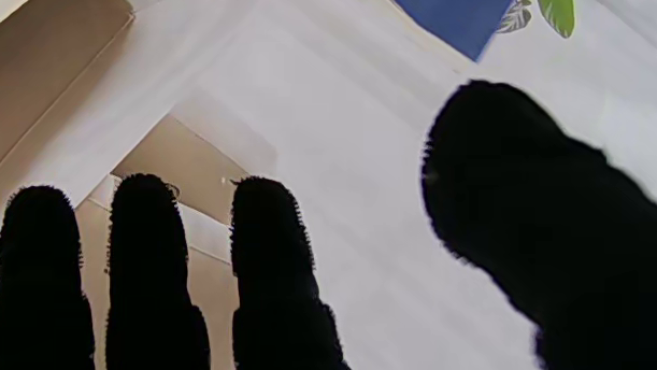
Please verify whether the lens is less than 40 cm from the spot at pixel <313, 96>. no
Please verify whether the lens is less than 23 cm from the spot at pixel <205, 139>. no
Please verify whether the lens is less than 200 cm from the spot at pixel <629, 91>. yes
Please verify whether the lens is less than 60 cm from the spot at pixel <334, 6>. no
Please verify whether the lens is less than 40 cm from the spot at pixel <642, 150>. no
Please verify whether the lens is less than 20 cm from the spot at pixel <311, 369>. yes
